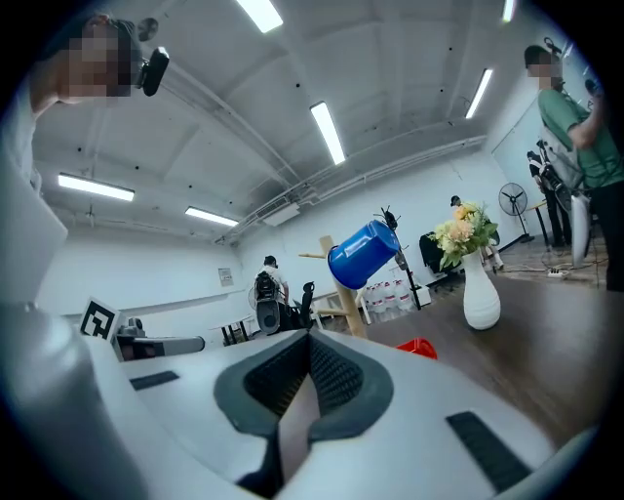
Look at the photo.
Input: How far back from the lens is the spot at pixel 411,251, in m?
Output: about 2.727 metres
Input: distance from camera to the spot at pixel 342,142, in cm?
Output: about 270.3 centimetres
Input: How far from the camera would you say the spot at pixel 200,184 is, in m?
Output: about 2.248 metres
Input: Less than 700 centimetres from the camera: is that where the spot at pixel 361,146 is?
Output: yes
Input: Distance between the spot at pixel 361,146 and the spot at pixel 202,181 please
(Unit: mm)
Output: about 3513 millimetres
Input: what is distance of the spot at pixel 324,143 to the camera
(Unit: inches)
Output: about 101.6 inches
